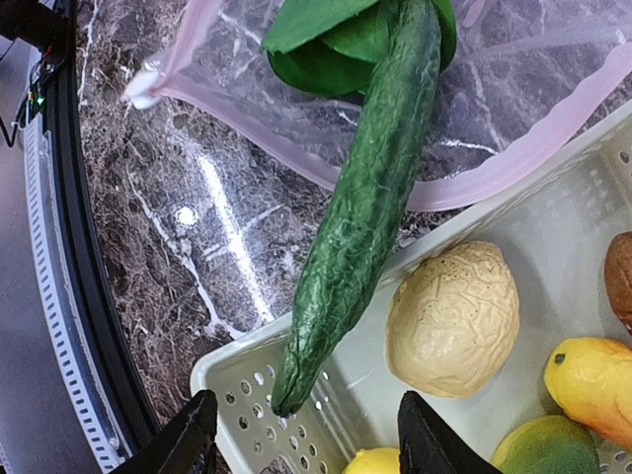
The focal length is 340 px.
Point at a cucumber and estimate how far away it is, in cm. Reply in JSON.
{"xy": [356, 236], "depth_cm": 10.5}
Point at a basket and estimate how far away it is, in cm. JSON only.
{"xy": [554, 224], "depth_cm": 17.5}
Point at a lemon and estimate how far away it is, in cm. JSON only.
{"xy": [382, 459], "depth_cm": 16.0}
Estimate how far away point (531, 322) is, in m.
0.17
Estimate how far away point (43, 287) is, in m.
0.30
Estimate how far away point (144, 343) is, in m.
0.25
